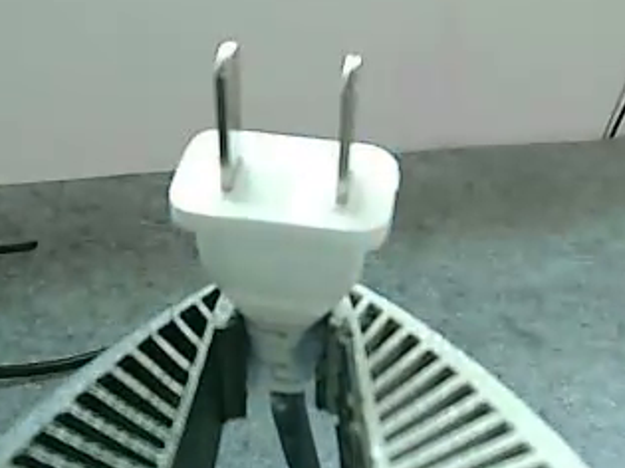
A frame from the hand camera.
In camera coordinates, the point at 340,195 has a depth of 4.2 in.
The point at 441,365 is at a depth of 4.2 in.
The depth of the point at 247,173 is 4.3 in.
